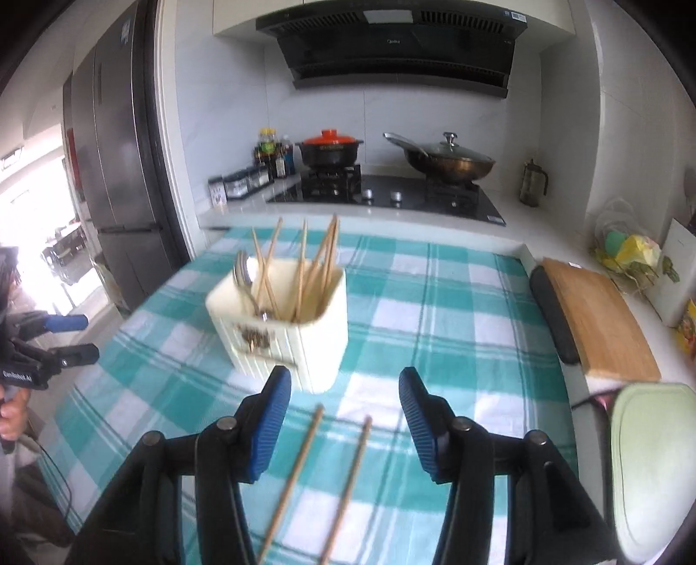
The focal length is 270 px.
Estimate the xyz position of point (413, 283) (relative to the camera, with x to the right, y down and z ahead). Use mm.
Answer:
(143, -36, 532)

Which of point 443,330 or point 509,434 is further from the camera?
point 443,330

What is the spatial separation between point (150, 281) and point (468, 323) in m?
1.359

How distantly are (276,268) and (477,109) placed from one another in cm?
108.2

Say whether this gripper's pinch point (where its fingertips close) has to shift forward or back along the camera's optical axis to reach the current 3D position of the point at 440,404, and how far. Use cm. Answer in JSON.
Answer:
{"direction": "back", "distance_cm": 4.4}

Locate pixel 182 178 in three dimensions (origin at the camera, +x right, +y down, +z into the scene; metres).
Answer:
(-0.538, -0.408, 0.706)

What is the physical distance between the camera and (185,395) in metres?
0.336

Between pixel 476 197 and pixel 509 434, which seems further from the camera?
pixel 476 197

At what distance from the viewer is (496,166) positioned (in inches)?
36.16

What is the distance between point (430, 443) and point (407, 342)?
0.350 meters

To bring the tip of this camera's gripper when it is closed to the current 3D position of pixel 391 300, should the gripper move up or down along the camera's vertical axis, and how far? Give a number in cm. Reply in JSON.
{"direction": "up", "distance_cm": 3.7}

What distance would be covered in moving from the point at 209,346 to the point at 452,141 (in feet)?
2.959

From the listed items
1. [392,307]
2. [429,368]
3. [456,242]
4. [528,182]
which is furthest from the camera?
[528,182]

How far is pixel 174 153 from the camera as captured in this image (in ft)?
2.089

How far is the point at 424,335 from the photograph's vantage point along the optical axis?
420mm

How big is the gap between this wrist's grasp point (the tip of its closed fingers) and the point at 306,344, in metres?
0.161

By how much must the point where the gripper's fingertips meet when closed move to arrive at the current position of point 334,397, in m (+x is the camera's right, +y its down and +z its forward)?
(-0.013, 0.092, 0.212)

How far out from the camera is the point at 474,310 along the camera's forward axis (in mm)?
458

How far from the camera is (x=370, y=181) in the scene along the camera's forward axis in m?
0.972

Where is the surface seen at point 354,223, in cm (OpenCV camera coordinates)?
(2.8, -20.4, 68.4)

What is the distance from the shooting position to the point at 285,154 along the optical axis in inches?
42.63

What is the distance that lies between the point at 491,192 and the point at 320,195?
714mm

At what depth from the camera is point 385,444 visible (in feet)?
0.928

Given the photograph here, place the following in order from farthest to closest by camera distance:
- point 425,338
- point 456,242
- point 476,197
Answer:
point 476,197, point 456,242, point 425,338

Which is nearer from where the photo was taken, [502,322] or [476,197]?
[502,322]

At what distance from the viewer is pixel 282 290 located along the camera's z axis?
400mm

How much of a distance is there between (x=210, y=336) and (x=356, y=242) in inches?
16.25
